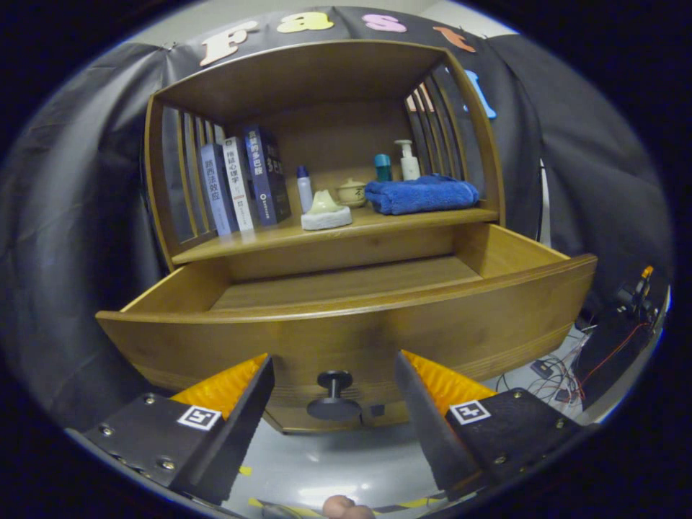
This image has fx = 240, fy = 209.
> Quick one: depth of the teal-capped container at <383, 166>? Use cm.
about 51.6 cm
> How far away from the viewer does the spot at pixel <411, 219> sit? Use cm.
about 32.3 cm
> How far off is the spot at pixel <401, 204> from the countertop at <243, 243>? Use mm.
about 249 mm
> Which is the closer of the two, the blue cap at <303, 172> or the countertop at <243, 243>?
the countertop
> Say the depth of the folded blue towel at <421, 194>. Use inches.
about 13.5 in
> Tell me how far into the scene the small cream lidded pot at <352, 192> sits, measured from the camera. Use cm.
about 51.8 cm
